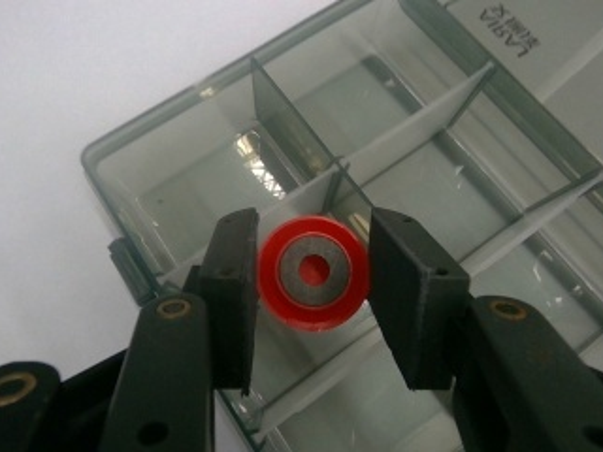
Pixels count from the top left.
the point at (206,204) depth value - 16.1 cm
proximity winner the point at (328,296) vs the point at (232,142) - the point at (328,296)
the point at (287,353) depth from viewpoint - 14.8 cm
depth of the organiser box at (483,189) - 16.8 cm
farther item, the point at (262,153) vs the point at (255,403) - the point at (262,153)
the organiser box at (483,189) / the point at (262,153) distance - 9.0 cm
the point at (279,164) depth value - 16.6 cm
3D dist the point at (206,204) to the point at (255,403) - 7.6 cm
